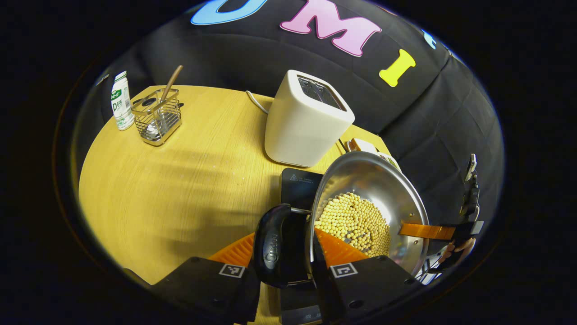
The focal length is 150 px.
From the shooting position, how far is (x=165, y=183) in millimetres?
182

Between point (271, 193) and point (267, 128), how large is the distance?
0.526 ft

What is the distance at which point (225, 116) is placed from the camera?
342 millimetres

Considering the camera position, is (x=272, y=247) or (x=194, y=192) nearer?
(x=272, y=247)

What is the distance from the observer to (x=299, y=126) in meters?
0.225

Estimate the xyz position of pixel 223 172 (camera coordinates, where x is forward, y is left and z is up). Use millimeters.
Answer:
(245, 118, -15)

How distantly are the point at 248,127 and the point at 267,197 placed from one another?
210 mm

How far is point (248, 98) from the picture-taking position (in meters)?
0.439

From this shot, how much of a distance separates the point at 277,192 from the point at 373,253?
0.712 ft

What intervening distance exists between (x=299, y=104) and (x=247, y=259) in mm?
212

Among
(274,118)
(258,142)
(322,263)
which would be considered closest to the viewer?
(322,263)

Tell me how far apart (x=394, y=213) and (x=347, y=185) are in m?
0.139

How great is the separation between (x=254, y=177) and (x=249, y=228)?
106 millimetres

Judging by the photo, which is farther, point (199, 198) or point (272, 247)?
point (199, 198)

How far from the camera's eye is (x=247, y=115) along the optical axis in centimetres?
37.6

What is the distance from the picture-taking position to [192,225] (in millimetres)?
165

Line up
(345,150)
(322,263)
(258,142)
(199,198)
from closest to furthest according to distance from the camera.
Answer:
(322,263), (199,198), (258,142), (345,150)

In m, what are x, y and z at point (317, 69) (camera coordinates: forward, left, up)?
(0.435, -0.113, 0.421)

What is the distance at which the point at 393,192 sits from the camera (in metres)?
0.223

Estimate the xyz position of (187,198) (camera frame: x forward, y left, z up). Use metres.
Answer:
(0.187, 0.163, -0.062)

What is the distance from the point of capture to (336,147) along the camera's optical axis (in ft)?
1.339

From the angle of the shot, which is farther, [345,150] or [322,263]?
[345,150]

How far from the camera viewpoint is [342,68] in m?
0.429
